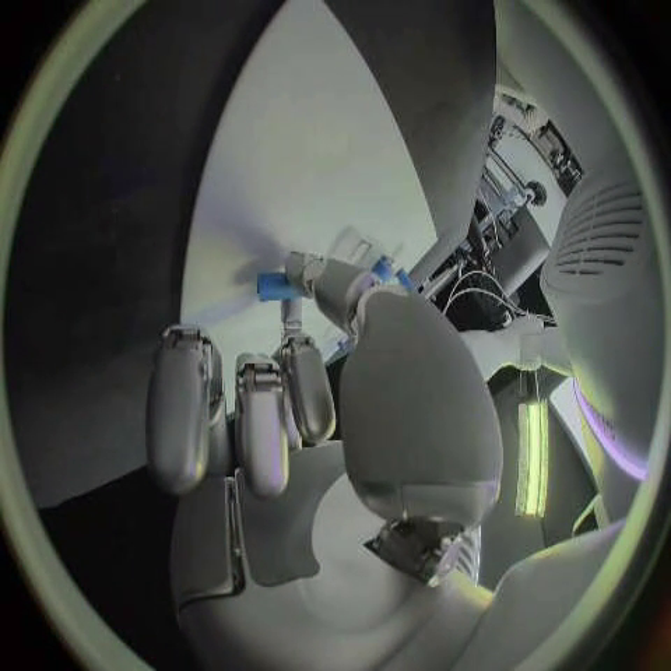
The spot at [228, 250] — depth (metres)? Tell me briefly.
About 0.088 metres.

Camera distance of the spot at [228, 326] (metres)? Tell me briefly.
Somewhere near 0.131 metres.

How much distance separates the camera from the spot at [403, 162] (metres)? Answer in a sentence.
The depth is 0.116 metres.

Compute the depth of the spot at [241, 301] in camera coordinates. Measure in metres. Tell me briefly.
Maybe 0.122 metres.

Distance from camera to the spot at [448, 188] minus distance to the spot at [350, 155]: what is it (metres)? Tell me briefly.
By about 0.102 metres.

